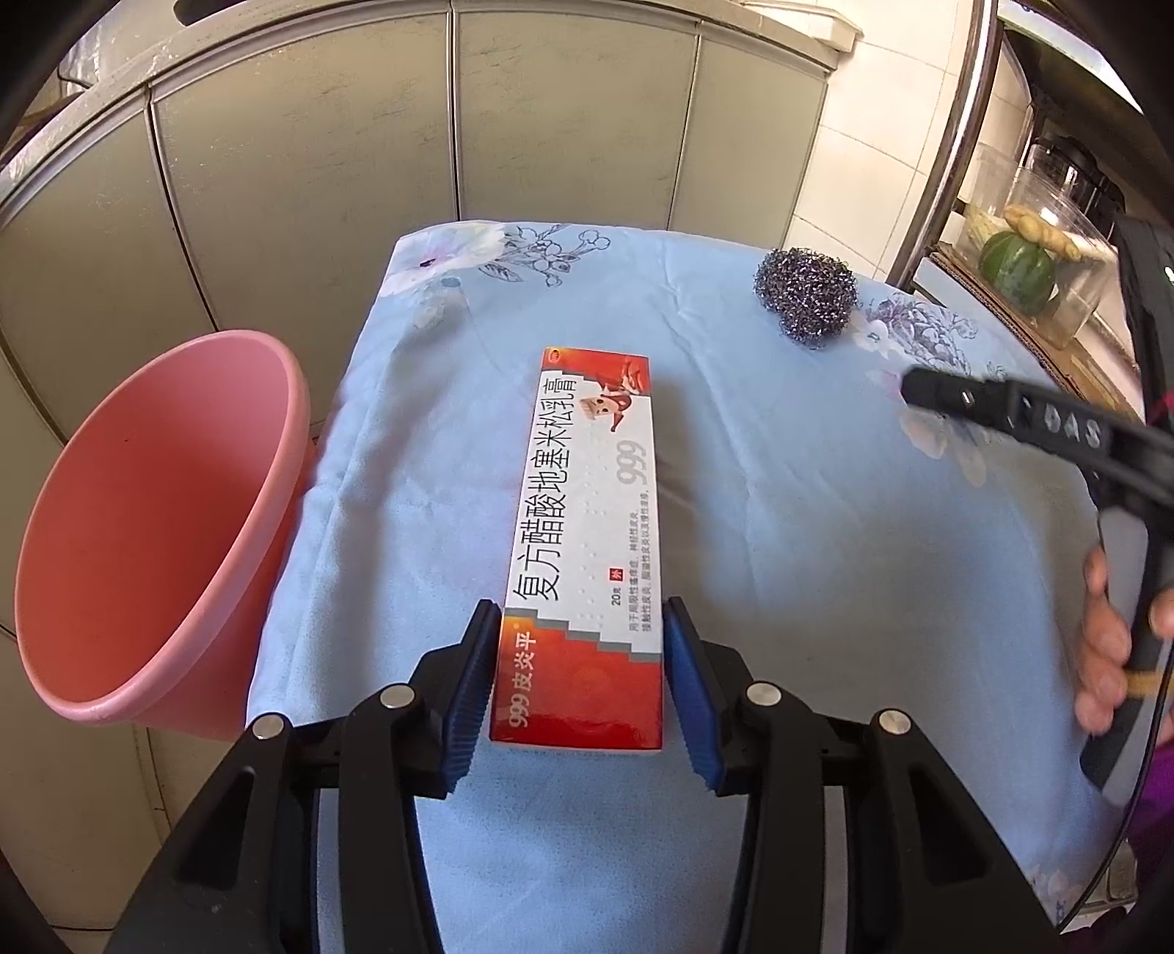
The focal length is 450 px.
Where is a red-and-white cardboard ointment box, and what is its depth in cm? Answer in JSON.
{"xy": [580, 621], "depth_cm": 10.8}
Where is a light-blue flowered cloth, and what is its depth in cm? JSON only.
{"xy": [878, 551], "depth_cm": 15.6}
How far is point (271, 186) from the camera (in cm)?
36.7
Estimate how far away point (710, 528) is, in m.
0.156
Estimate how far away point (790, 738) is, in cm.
6.4
